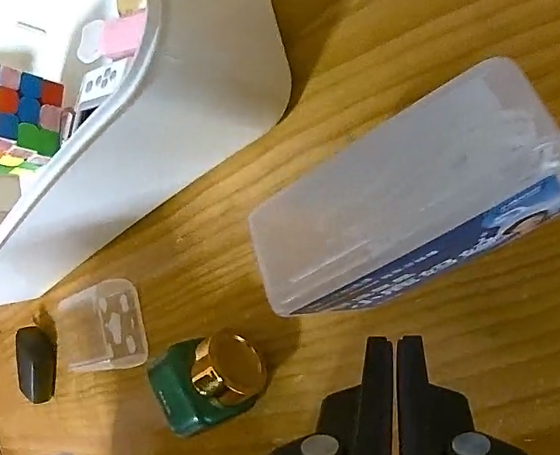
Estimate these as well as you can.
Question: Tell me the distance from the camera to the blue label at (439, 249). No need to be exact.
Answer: roughly 11 centimetres

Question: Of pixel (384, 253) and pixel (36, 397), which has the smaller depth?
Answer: pixel (384, 253)

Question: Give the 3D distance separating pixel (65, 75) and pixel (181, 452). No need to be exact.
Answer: roughly 29 centimetres

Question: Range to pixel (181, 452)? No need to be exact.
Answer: roughly 25 centimetres

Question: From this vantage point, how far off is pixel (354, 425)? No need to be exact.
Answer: roughly 9 centimetres

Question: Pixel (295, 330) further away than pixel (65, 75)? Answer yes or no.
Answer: no

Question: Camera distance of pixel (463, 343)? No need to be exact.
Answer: roughly 16 centimetres

